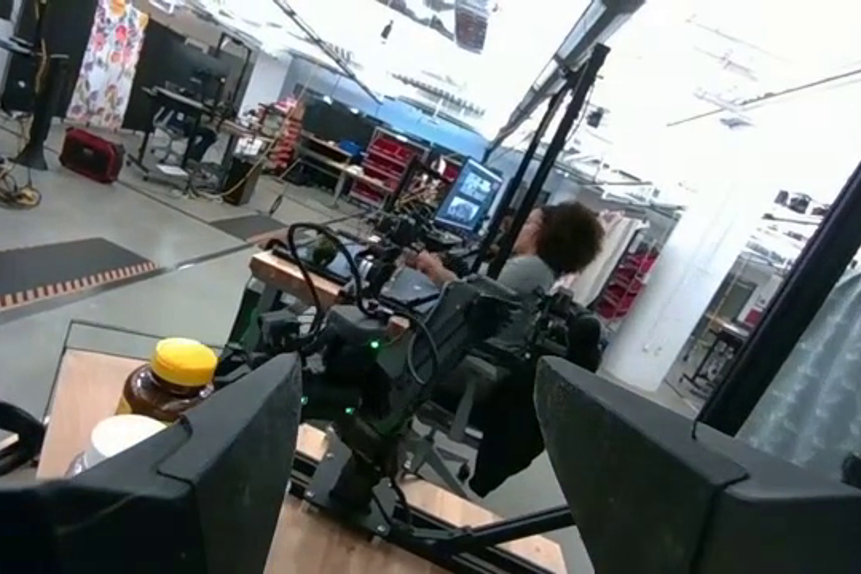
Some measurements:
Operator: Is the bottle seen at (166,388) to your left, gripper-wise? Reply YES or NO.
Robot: YES
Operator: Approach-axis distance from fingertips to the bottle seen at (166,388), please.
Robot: Approx. 23.8 cm.
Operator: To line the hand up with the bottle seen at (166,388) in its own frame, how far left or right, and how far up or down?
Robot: Left by 17.1 cm, down by 14.3 cm.
